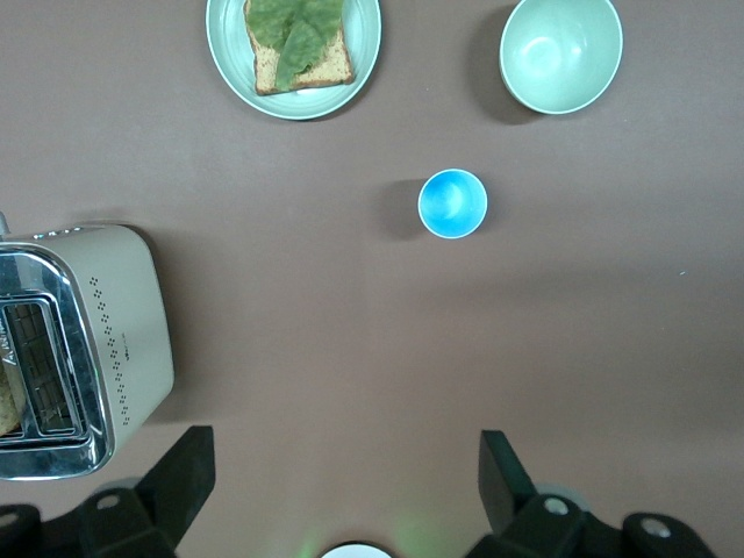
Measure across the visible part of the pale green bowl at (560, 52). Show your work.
Physical span ≈ 13.6 cm
Edge pixels: (499, 57), (621, 57)
Apparent span = 621 - 499 = 122 px
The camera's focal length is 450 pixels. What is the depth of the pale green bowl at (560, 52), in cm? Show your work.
Depth = focal length * physical span / apparent span = 450 * 13.6 / 122 = 50.2 cm
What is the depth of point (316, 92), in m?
0.54
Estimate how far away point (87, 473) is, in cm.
48.1
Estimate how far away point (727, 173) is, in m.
0.58
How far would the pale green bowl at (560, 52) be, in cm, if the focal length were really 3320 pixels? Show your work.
Depth = focal length * physical span / apparent span = 3320 * 13.6 / 122 = 370.1 cm
